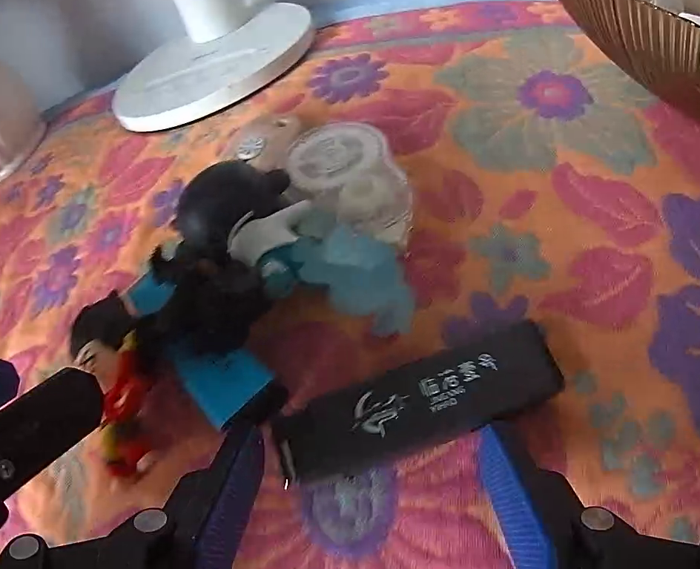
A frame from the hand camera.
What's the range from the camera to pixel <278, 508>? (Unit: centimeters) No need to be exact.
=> 12 centimeters or so.
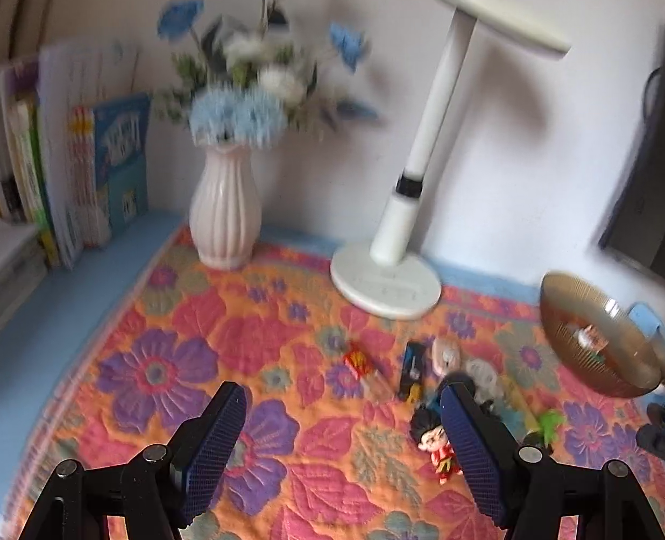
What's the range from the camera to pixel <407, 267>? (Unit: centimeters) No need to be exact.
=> 47 centimeters or so.
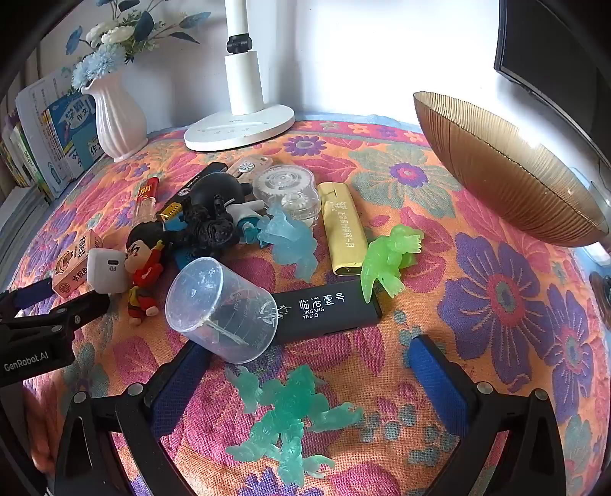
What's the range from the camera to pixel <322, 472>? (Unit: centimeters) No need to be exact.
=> 7 centimeters or so.
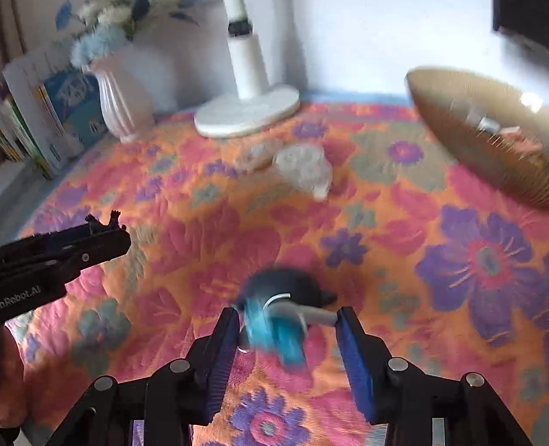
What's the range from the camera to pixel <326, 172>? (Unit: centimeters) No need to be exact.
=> 22 centimeters or so.
